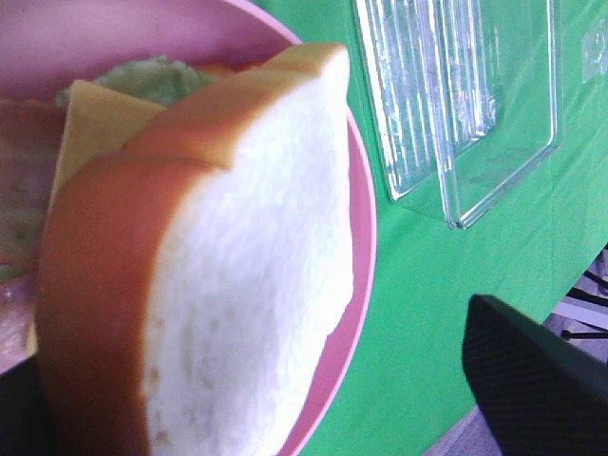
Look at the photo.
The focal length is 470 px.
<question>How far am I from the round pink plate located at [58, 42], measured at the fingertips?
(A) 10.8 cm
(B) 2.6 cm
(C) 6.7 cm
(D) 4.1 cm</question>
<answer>(A) 10.8 cm</answer>
